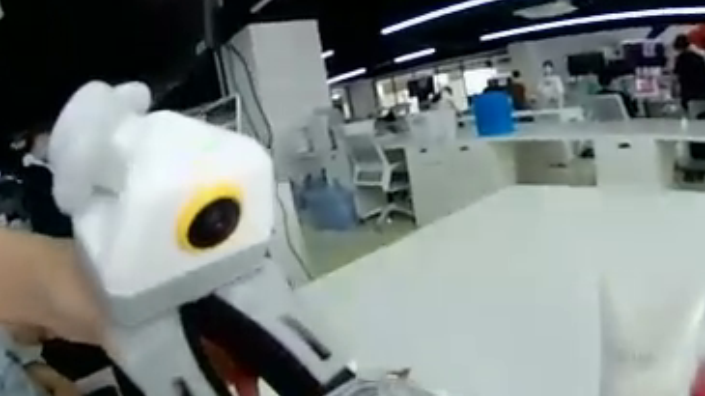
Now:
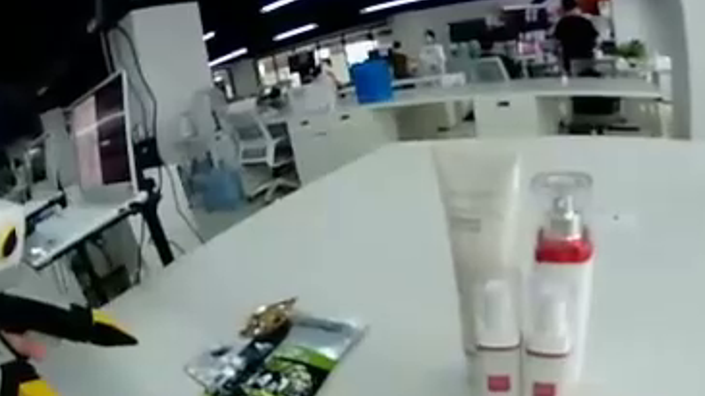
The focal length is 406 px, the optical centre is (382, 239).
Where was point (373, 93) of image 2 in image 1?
[493, 126]
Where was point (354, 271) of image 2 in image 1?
[476, 343]
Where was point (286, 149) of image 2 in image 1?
[403, 175]
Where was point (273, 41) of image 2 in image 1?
[392, 63]
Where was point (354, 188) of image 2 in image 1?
[477, 237]
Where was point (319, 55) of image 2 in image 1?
[438, 80]
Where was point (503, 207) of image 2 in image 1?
[674, 344]
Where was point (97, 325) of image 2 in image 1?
moved
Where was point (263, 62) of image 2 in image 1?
[382, 83]
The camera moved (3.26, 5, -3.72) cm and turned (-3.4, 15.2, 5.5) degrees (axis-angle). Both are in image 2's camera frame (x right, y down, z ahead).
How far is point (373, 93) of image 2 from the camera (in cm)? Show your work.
Match in image 1: (493, 126)
Lens distortion: small
Without the rotation = (493, 126) rotated by (3.4, -15.2, -5.5) degrees = (372, 99)
Shift in y = 99 − 93 = 6 px, too small to triangulate
Estimated depth ≈ 298.9 cm
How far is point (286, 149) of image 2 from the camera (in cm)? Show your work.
Match in image 1: (403, 175)
Lens distortion: small
Without the rotation = (403, 175) rotated by (3.4, -15.2, -5.5) degrees = (286, 152)
Shift in y = 152 − 149 = 3 px, too small to triangulate
Estimated depth ≈ 352.0 cm
